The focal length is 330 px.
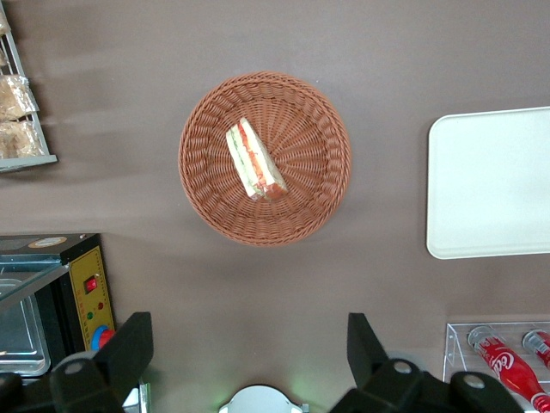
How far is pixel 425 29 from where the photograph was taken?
1.801 feet

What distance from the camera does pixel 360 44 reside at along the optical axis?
1.837 ft

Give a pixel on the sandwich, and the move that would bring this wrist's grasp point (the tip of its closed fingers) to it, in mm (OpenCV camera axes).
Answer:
(253, 162), offset (-24, -128, 352)

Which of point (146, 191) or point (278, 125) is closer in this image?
point (278, 125)

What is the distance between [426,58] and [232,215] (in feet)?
1.420

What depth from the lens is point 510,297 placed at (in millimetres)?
652

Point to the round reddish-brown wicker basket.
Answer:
(198, 163)

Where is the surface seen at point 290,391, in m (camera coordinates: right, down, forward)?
(0.030, 0.397, 0.732)

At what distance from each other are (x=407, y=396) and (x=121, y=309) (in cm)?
73.5

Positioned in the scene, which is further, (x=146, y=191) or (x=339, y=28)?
(x=146, y=191)

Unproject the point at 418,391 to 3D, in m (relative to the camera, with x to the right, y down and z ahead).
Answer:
(0.041, 0.052, 0.096)

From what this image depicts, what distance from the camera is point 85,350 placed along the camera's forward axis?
23.98 inches

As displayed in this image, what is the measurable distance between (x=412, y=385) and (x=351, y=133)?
54.2 cm

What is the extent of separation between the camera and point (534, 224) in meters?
0.613

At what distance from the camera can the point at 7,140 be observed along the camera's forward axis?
1.906ft

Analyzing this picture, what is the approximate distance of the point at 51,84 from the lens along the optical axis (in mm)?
605

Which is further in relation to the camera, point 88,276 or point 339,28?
point 88,276

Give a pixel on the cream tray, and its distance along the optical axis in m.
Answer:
(490, 181), 0.599 m

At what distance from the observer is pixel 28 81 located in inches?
22.79

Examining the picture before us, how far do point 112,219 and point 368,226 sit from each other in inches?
19.78
